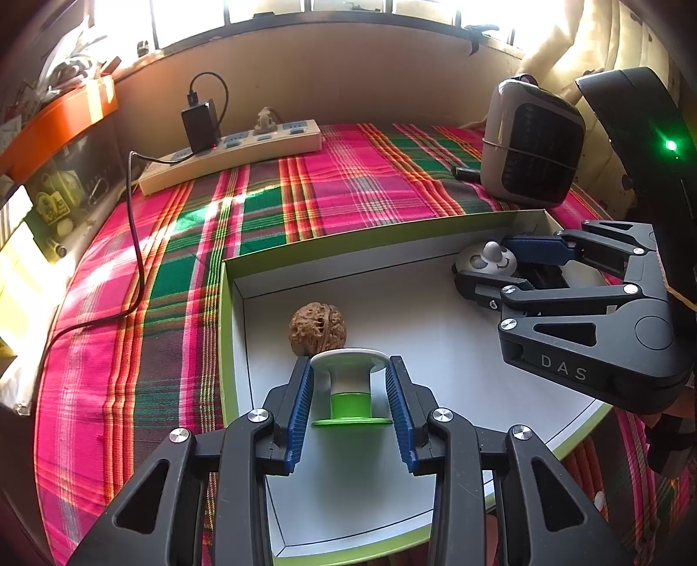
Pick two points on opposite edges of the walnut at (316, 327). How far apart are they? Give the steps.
Actual size ≈ 2.7 cm
Endpoints: (289, 335), (343, 320)
Apparent size = √((343 − 289)² + (335 − 320)²) = 56 px
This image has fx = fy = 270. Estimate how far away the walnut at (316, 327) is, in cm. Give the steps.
Depth = focal length × actual size ÷ apparent size = 270 × 2.7 ÷ 56 = 13.0 cm
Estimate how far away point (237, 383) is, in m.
0.108
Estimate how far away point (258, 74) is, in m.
0.317
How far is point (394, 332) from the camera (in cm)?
14.5
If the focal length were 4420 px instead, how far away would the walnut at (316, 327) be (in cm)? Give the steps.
Depth = focal length × actual size ÷ apparent size = 4420 × 2.7 ÷ 56 = 213.1 cm
